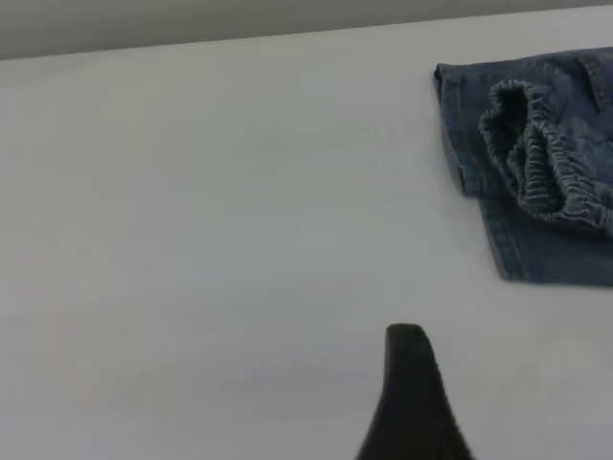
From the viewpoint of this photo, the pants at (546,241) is 52.7 cm away.
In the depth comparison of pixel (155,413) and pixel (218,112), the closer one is pixel (155,413).
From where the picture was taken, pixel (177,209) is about 56.7 cm away.
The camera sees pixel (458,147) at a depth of 59.3 cm.
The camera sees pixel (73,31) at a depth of 75.4 cm.
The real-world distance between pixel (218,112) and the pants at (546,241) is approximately 36.3 cm.
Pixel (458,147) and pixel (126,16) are 45.0 cm apart.
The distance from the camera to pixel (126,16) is 74.5 cm.
